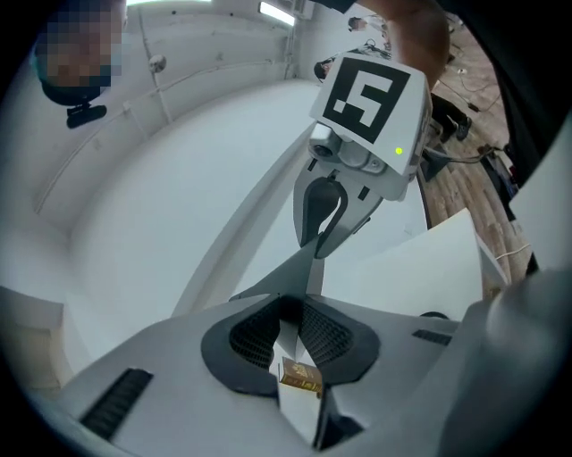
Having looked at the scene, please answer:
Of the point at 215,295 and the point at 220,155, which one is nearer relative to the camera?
the point at 215,295

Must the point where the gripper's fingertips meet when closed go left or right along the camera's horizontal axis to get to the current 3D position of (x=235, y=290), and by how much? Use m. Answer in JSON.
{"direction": "left", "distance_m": 0.262}

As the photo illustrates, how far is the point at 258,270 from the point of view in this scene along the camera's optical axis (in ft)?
2.17

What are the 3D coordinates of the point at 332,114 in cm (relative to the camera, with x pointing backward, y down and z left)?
(-8.8, -9.3, -3.7)

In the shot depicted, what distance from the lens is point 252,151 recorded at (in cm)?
82.9

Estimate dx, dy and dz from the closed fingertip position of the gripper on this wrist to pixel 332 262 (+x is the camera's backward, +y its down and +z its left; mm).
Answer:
(-601, 144, -247)

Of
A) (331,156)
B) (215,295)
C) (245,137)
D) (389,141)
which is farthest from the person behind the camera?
(245,137)

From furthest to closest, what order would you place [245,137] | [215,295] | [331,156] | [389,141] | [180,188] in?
[245,137] > [180,188] > [215,295] > [331,156] > [389,141]

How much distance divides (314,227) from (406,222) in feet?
3.99

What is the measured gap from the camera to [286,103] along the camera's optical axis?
4.497 ft

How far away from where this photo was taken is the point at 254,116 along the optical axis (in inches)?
43.43

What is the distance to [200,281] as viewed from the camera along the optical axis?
54.9 cm

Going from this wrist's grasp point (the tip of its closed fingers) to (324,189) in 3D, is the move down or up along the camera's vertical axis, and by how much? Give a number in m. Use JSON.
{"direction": "up", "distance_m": 0.103}

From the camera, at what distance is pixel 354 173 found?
10.8 centimetres

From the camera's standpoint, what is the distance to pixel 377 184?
3.78 inches

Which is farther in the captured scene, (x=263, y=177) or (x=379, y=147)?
(x=263, y=177)

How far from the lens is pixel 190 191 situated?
64.8 centimetres

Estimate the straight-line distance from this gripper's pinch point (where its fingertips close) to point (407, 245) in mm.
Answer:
546

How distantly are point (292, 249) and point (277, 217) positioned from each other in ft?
0.71

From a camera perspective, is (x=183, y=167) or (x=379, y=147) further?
(x=183, y=167)

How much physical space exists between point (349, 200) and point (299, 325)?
118 millimetres

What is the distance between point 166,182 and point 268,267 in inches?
32.71

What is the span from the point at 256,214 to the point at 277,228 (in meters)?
0.16

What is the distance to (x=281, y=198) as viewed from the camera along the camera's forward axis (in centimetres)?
86.5

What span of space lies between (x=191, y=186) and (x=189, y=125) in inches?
38.91

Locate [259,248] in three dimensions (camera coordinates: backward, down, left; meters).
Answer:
(-0.711, 0.115, 0.146)

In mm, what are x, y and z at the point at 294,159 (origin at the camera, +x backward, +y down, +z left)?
(-1051, -569, -64)
